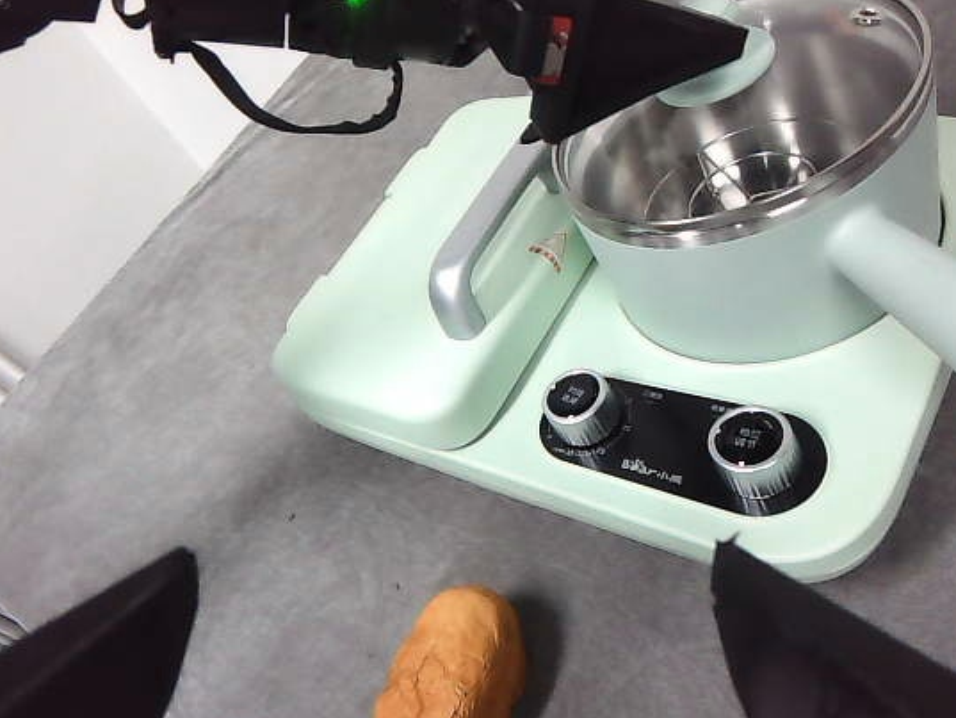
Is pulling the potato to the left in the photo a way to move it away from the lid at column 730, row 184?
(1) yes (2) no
(1)

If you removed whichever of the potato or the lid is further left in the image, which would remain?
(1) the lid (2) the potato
(1)

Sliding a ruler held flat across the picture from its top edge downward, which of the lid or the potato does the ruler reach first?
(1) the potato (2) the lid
(2)

